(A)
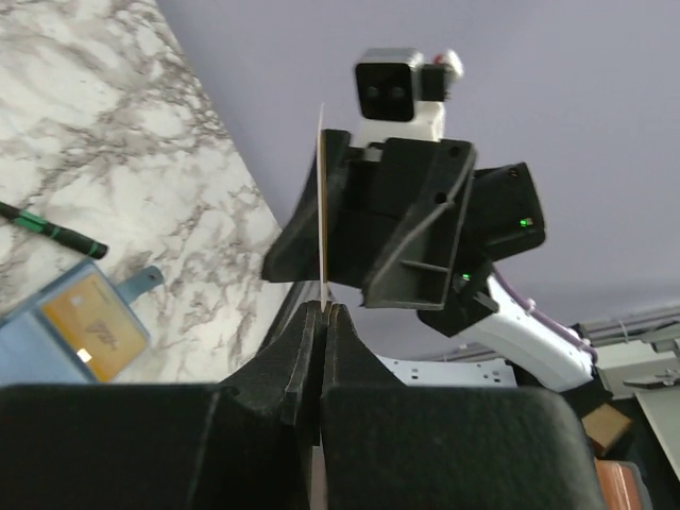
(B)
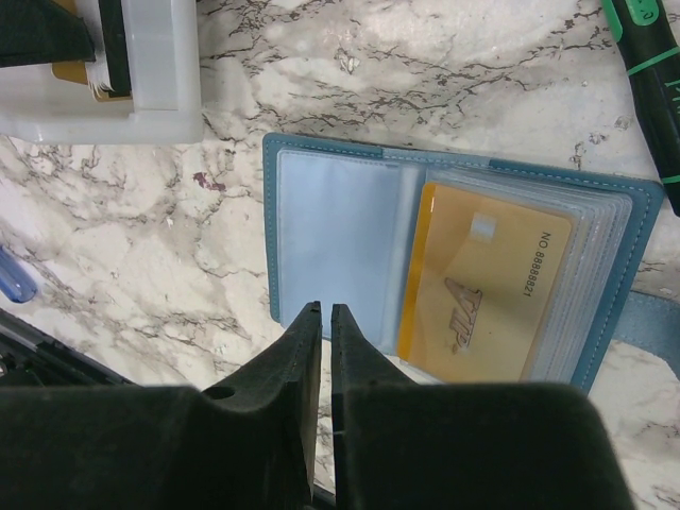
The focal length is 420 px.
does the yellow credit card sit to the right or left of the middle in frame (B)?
right

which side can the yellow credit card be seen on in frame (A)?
left

